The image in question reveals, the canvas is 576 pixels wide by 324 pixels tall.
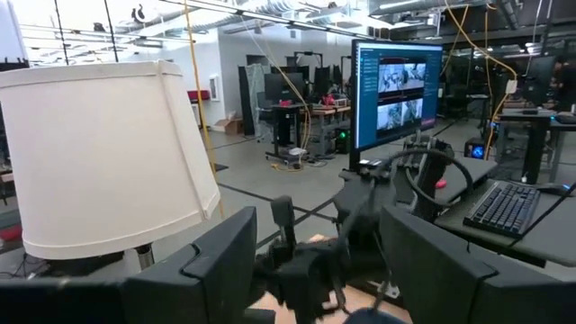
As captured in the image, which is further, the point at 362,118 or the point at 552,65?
the point at 552,65

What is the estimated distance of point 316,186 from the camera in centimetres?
386.8

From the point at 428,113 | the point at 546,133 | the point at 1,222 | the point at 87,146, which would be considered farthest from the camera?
the point at 546,133

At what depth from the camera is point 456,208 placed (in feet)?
3.410

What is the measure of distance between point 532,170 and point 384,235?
3.711 meters

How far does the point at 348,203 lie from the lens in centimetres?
32.0

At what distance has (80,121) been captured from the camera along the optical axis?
0.996ft

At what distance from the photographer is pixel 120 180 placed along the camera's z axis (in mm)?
324

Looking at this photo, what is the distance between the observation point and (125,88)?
1.045 feet

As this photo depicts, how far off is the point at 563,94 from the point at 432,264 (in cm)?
401.2

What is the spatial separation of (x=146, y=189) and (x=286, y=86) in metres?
4.744

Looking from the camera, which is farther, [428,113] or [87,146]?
[428,113]

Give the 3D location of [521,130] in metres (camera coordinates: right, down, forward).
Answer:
(2.512, -0.369, 3.126)

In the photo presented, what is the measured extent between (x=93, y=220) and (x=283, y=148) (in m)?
4.867

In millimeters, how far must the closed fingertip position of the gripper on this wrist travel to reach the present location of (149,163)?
290

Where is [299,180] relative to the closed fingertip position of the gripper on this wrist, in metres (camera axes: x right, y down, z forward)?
(0.116, 0.199, 3.996)

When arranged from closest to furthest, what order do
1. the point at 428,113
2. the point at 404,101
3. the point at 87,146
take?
the point at 87,146
the point at 404,101
the point at 428,113

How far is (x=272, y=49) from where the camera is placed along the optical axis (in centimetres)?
584.9

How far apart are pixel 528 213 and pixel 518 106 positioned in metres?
2.713

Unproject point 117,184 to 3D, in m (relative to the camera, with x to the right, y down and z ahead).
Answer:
(-0.193, 0.022, 0.323)

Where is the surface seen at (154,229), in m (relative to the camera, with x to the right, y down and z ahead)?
(-0.161, 0.077, 0.344)

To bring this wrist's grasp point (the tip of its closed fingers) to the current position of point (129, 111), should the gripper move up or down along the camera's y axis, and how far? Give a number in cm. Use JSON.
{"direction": "up", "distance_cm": 7.9}

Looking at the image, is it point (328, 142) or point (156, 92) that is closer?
point (156, 92)

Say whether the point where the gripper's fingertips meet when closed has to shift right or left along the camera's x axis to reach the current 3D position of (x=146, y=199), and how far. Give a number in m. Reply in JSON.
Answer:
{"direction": "left", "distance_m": 0.178}

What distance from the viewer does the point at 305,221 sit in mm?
2982

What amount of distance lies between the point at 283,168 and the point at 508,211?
12.199 feet

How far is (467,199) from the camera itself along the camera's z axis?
109.6 centimetres
